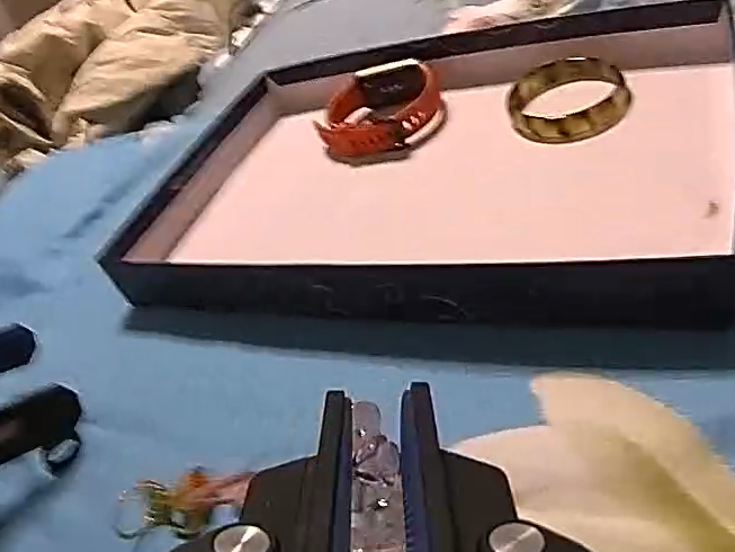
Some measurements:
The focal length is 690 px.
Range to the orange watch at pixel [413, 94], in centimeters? 39.5 cm
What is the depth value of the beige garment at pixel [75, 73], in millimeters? 983 mm
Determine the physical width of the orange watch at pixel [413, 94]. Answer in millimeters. 73 mm
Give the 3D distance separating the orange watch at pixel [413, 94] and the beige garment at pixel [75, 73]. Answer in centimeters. 78.0 cm
